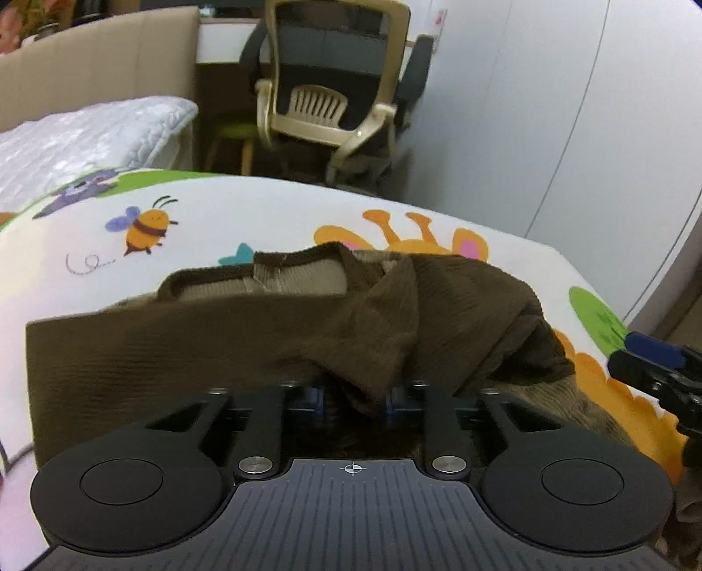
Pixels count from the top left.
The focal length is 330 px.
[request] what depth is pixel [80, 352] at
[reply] Around 5.0 inches.
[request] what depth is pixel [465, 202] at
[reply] Around 42.9 inches.
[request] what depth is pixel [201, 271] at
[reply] Around 8.7 inches.
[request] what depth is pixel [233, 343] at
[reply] Around 6.3 inches.
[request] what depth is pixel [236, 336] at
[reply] Around 6.4 inches.
